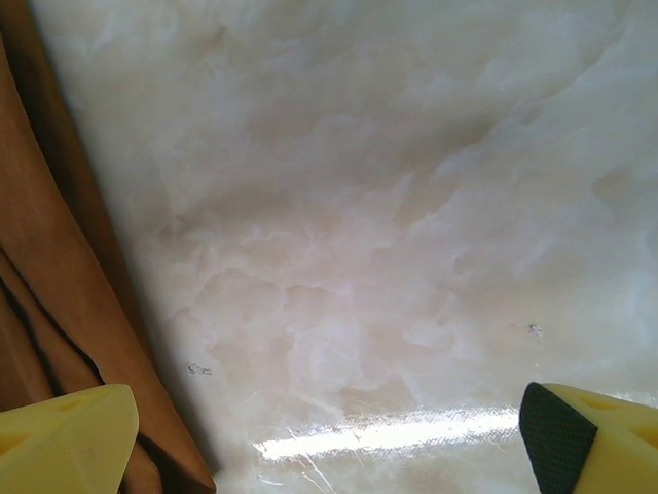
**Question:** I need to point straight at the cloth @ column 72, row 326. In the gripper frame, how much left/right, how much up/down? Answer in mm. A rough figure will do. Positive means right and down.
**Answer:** (-127, 47)

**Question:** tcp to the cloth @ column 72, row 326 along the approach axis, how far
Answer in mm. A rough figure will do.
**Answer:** 93

